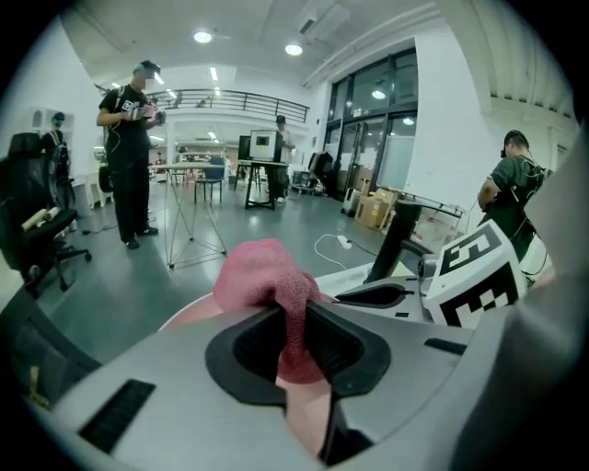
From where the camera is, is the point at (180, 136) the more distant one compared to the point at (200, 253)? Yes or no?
Yes.
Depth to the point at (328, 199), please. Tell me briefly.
4.40 meters or so.
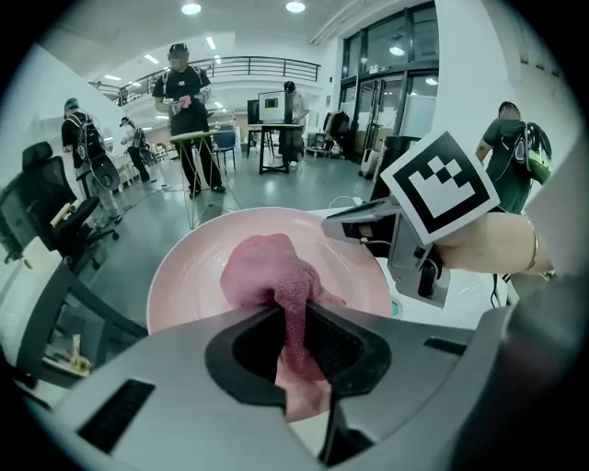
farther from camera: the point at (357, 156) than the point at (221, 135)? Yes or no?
Yes.
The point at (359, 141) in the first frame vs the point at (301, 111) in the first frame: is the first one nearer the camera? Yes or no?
Yes.
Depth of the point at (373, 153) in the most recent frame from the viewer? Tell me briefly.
Looks like 2.25 meters.
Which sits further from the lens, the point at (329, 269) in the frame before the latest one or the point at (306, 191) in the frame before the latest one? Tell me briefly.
My answer is the point at (306, 191) in the frame before the latest one.
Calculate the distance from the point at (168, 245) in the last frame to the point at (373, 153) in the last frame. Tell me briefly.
Just about 3.28 meters.
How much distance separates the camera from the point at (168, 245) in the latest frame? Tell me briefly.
Maybe 0.86 meters.
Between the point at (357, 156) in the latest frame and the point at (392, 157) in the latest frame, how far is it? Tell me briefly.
approx 4.85 meters
